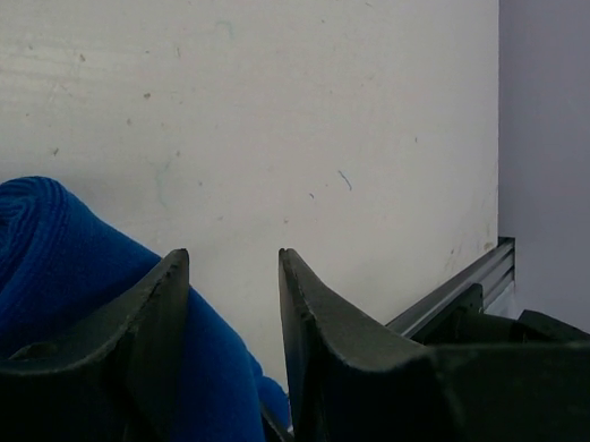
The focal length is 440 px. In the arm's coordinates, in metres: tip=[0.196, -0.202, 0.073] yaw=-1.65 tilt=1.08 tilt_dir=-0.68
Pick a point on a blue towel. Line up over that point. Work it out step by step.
Blue towel: pixel (23, 262)
Where the gripper would land: (124, 233)
Error right in the image ~ -0.056 m
Error up in the image ~ 0.002 m
Image right, in the arm's axes = (cos(yaw), sin(yaw)) = (cos(-1.65), sin(-1.65)) = (-0.079, -0.997)
Image up, in the arm's axes = (-sin(yaw), cos(yaw)) = (0.997, -0.079)
Move = error right * image right + error up * image up = -0.056 * (-0.079, -0.997) + 0.002 * (0.997, -0.079) = (0.006, 0.056) m
New position = tip + move = (0.196, -0.202) + (0.006, 0.056) = (0.202, -0.146) m
Distance to move = sqrt(0.006**2 + 0.056**2) = 0.056 m
Lined up already (within 0.02 m)? 0.056 >= 0.02, so no
